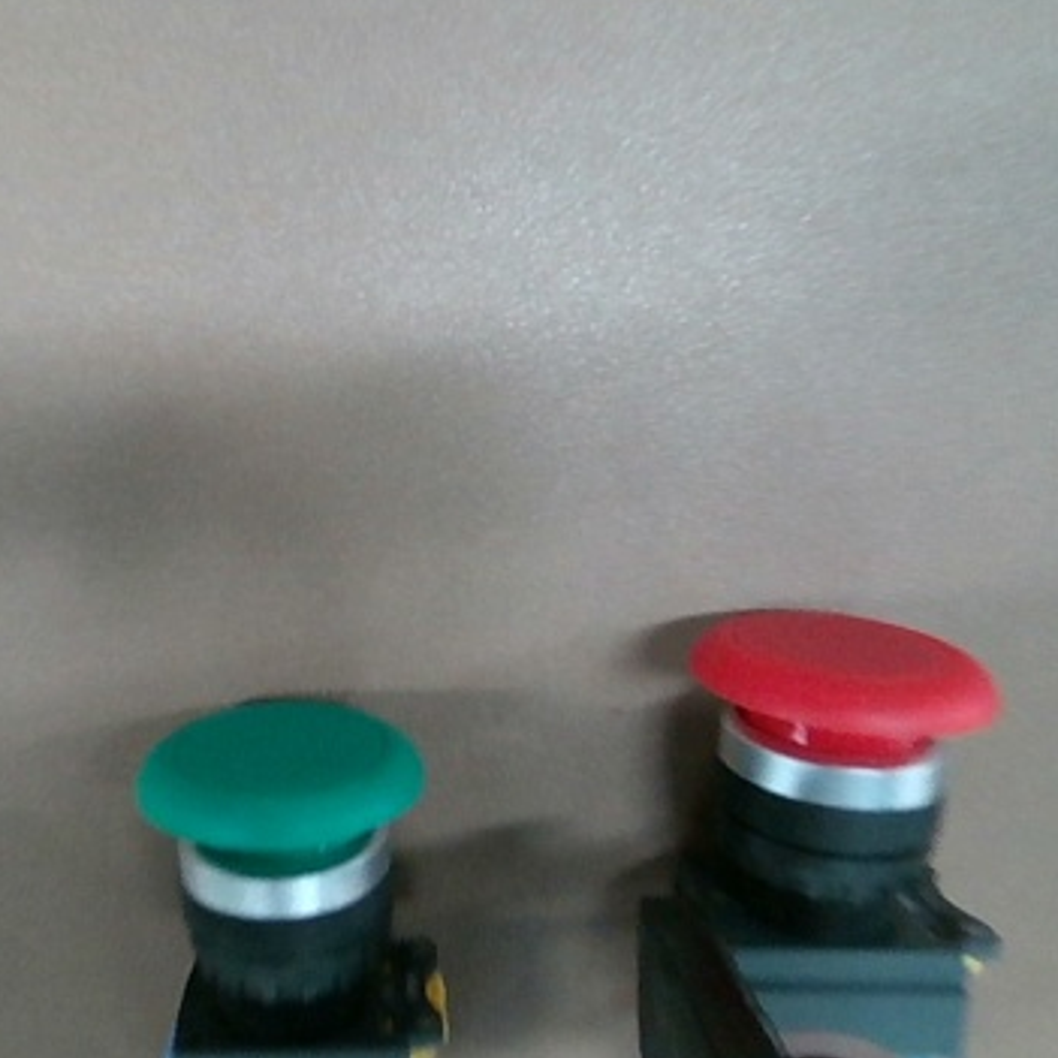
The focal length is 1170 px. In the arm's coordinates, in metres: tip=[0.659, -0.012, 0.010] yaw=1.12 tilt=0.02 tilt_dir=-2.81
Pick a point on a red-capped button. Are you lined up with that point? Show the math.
Red-capped button: pixel (845, 688)
Spot straight below the gripper: (294, 920)
Error right in the picture ~ 0.072 m
Error up in the picture ~ 0.035 m
Picture right, in the arm's axes = (cos(yaw), sin(yaw)) = (cos(1.12), sin(1.12)) = (0.436, 0.900)
Picture up, in the arm's axes = (-sin(yaw), cos(yaw)) = (-0.900, 0.436)
Move = error right * picture right + error up * picture up = 0.072 * (0.436, 0.900) + 0.035 * (-0.900, 0.436) = (0.000, 0.080) m
Goal = tip + move = (0.659, -0.012) + (0.000, 0.080) = (0.659, 0.068) m
Distance to move = sqrt(0.000**2 + 0.080**2) = 0.080 m
Lined up (within 0.02 m)? 0.080 >= 0.02, so no
